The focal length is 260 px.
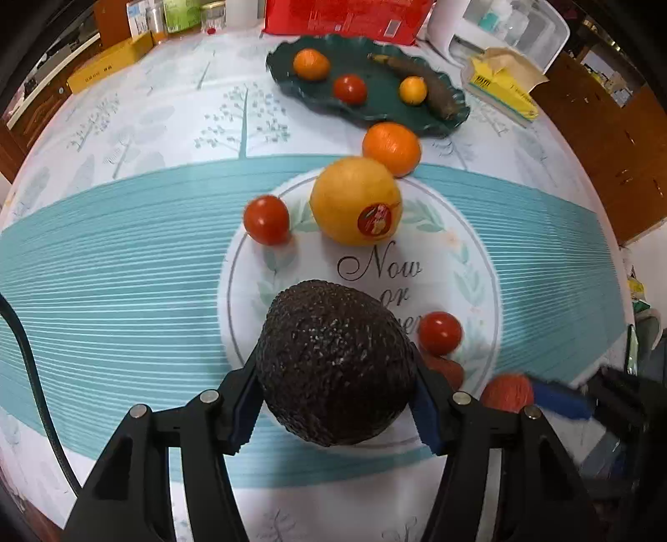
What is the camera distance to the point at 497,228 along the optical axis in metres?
0.198

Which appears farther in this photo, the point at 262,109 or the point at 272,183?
the point at 262,109

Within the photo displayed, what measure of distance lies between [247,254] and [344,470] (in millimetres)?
147

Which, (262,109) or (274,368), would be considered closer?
(274,368)

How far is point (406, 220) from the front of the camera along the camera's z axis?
0.180m

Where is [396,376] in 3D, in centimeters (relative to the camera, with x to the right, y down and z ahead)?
(2.0, 3.0, 7.5)

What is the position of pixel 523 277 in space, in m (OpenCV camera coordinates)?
(0.175, -0.005, 0.186)

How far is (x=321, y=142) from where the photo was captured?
0.192 meters

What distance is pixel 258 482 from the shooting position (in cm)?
11.3

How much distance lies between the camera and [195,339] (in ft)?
0.438

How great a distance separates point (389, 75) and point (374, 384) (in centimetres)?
34.7

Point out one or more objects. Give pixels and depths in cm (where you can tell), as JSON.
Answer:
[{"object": "green plate", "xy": [385, 101], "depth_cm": 22.0}, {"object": "sticker", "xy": [375, 220], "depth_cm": 13.0}, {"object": "orange", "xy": [392, 145], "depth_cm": 16.1}, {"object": "red package", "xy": [345, 16]}, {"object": "yellow tissue box", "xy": [504, 83]}, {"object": "black cable", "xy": [29, 367]}]

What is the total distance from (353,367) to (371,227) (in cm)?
8.4

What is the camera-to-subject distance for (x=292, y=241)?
16.1cm

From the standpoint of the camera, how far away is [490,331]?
0.165 meters

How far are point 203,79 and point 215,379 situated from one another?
0.326 metres

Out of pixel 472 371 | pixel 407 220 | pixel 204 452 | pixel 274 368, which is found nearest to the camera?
pixel 204 452

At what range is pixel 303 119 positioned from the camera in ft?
0.654
